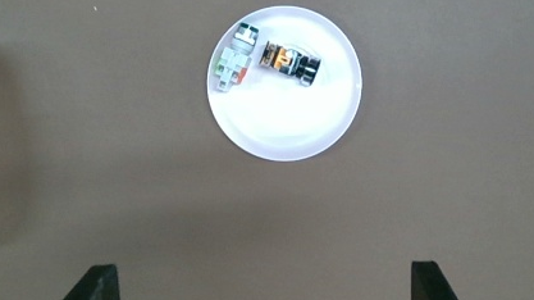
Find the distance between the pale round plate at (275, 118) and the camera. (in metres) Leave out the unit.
0.604

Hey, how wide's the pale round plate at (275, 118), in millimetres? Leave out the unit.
185

